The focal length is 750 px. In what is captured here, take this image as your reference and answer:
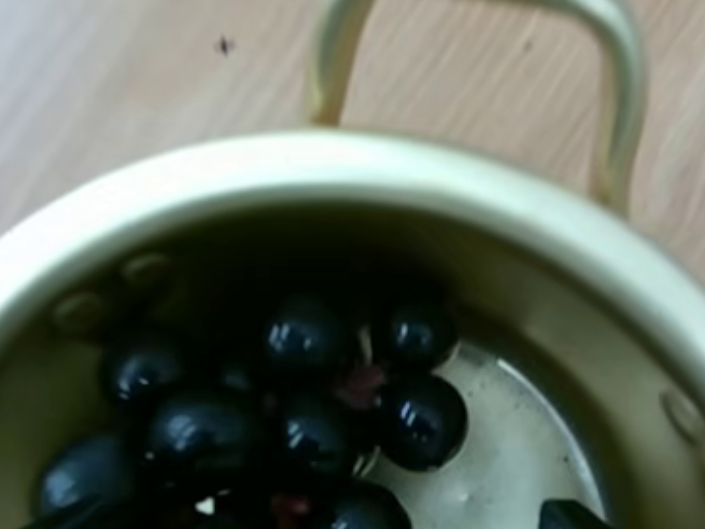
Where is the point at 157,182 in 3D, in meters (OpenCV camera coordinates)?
(-0.031, -0.013, 0.123)

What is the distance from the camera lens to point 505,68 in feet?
0.64

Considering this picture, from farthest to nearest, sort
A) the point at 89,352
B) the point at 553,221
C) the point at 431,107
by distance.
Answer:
1. the point at 431,107
2. the point at 89,352
3. the point at 553,221

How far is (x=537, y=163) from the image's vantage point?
7.47 inches

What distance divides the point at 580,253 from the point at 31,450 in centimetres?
10.5

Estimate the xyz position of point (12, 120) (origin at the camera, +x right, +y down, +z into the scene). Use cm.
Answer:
(-8.9, -3.7, 20.8)

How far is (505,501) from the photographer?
0.17m

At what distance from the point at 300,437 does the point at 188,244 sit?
0.04 m

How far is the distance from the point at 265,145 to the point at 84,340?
0.168ft

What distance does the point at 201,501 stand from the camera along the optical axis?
126 millimetres

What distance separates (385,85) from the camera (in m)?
0.20

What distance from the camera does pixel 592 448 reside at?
168 mm

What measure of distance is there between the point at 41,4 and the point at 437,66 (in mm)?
108

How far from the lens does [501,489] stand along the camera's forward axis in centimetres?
17.3

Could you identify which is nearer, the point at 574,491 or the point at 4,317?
the point at 4,317

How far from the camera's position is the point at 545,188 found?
0.373ft

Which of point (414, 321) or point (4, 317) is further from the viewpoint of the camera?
point (414, 321)

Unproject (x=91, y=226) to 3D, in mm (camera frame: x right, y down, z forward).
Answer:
(-41, -6, 123)

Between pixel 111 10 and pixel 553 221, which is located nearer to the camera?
pixel 553 221

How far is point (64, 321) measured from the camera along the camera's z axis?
13.3 cm

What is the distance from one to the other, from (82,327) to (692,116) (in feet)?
0.50

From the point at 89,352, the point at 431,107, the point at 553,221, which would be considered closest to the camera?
the point at 553,221

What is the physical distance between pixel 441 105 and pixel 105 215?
3.97 inches
